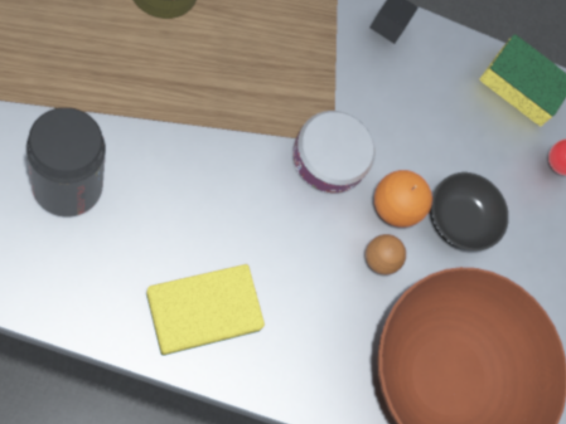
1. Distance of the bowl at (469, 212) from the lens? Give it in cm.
97.1
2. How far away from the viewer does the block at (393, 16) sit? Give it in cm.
99.3
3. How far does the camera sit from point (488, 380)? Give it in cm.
91.2
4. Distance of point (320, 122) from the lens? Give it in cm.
92.9
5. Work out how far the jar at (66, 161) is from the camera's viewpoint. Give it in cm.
76.9
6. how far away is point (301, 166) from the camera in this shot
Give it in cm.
92.3
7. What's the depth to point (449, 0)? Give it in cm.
198.0
